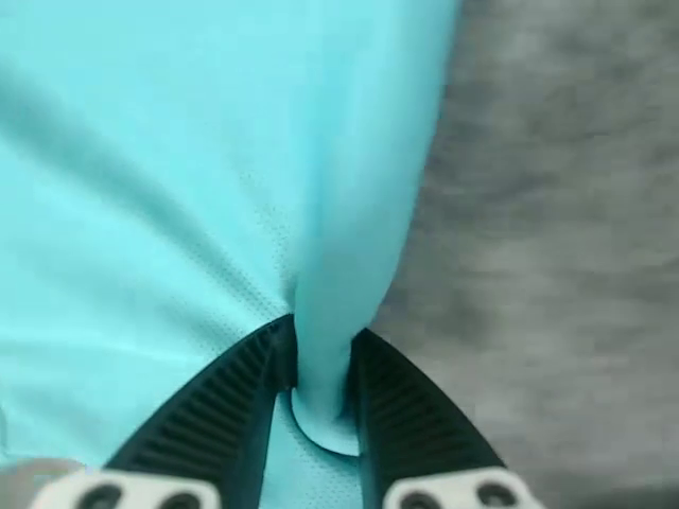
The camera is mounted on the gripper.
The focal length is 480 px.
**Question:** For the log: distance between the spot at pixel [641, 288] and the spot at pixel [460, 315] (millimeters)? A rough figure will do.
**Answer:** 55 mm

**Question:** For the log: distance between the spot at pixel [585, 453] and the spot at pixel [624, 261] (millimeters)? A rough figure will do.
**Answer:** 83 mm

**Question:** For the log: distance between the spot at pixel [463, 59] and the spot at pixel [255, 350] (millimeters)? A rough figure will do.
**Answer:** 87 mm

**Question:** Of the spot at pixel [585, 453] and the spot at pixel [463, 59], which has the smaller depth?
**Answer:** The spot at pixel [463, 59]

**Question:** the depth at the spot at pixel [641, 288] (millimeters)? A rough figure will do.
**Answer:** 147 mm

**Question:** How much distance separates the camera from the spot at pixel [573, 260] (millimeters)? A rough figure will do.
**Answer:** 143 mm

**Question:** Which would the camera see as farther away: the spot at pixel [255, 350] or the spot at pixel [460, 315]?
**Answer:** The spot at pixel [460, 315]

**Question:** how far away is the spot at pixel [624, 261] from the camera in this shot
I need it in millimeters. A rough figure will do.
**Answer:** 143 mm

